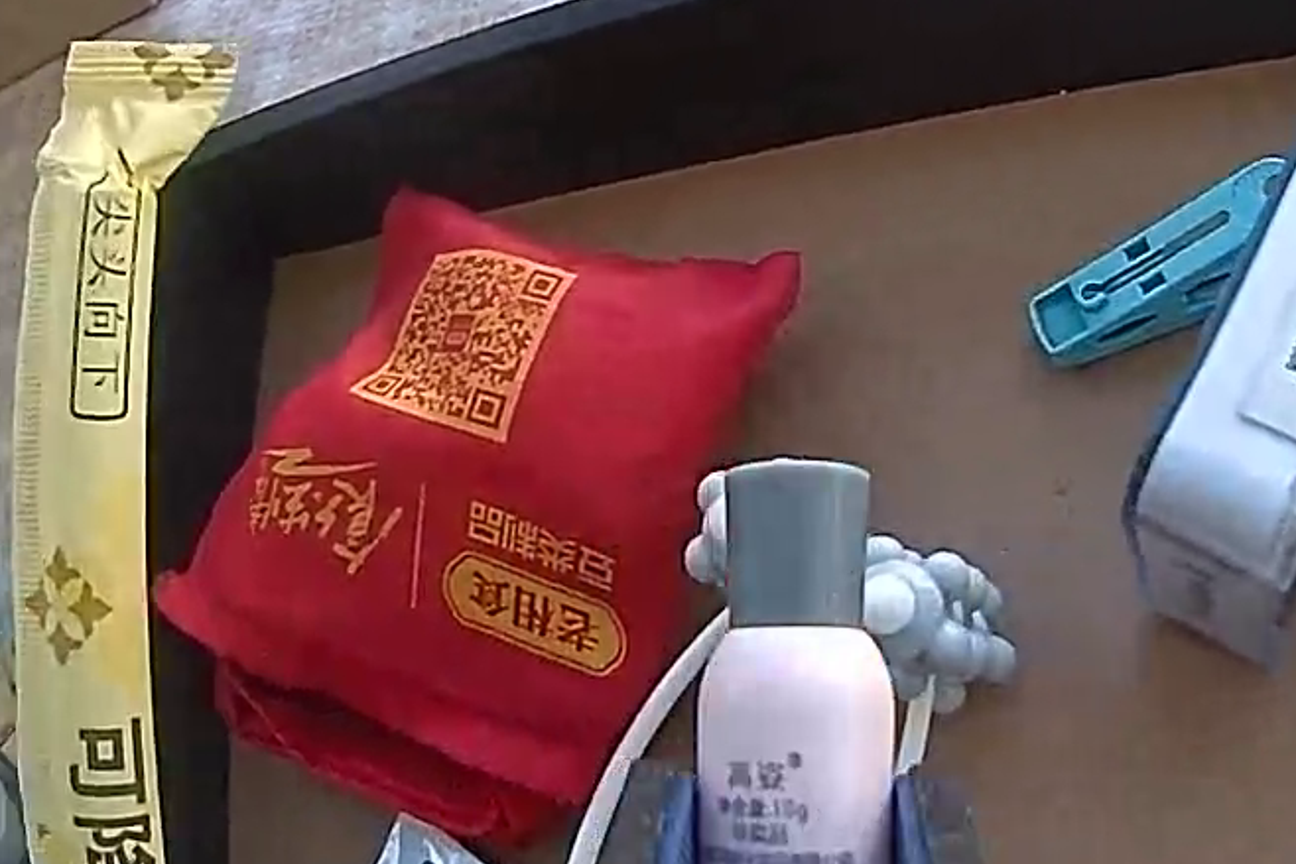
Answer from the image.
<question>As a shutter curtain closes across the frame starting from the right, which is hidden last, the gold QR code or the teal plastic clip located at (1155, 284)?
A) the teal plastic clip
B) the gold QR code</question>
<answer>B</answer>
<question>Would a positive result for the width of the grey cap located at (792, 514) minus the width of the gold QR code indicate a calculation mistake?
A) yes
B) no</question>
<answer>A</answer>
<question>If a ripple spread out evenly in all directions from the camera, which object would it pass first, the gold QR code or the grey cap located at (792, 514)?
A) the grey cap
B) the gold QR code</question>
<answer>A</answer>
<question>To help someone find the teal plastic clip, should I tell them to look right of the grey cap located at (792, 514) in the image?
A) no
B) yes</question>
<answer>B</answer>
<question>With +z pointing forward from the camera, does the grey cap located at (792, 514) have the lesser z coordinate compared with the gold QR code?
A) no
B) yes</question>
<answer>B</answer>
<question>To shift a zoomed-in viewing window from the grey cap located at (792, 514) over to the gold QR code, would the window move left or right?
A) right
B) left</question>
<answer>B</answer>
